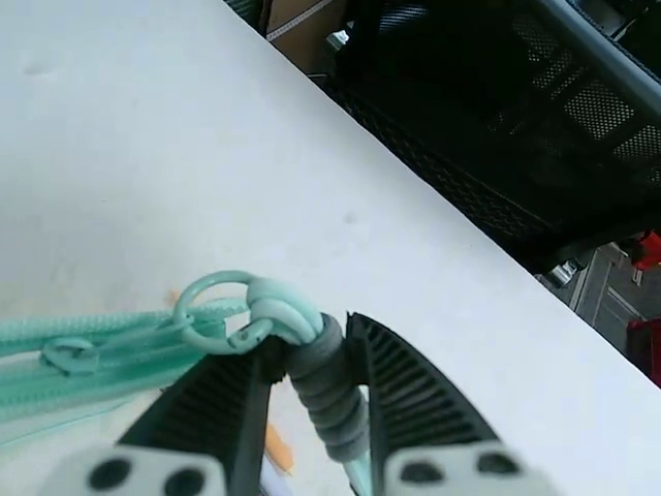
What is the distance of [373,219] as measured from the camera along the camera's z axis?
0.44m

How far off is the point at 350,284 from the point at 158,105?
229 millimetres

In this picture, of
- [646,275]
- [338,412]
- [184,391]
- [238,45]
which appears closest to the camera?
[184,391]

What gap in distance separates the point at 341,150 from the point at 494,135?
0.883ft

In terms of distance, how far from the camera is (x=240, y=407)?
94 mm

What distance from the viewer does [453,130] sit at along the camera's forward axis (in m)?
0.66

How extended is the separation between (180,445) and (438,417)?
48 millimetres

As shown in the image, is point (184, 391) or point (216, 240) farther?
point (216, 240)

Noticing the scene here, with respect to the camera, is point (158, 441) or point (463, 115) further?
point (463, 115)

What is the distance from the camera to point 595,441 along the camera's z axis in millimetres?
429

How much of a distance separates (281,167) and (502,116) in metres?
0.33

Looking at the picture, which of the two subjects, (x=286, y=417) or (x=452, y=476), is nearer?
(x=452, y=476)

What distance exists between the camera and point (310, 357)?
0.12 metres

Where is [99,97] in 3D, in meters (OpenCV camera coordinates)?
(-0.199, -0.125, 0.387)

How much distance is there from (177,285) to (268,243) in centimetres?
8.1

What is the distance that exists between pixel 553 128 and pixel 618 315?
142.5cm

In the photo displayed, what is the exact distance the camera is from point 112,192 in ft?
1.15

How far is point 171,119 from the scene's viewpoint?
40.7 cm

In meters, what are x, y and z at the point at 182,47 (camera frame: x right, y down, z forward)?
(-0.153, -0.195, 0.453)

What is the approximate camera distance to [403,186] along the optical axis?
0.48 metres

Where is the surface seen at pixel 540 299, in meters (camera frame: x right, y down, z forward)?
(0.208, 0.053, 0.485)

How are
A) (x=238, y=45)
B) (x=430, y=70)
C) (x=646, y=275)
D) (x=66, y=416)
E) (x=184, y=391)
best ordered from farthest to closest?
(x=646, y=275) > (x=430, y=70) > (x=238, y=45) > (x=66, y=416) > (x=184, y=391)

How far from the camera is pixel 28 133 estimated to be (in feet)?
1.14
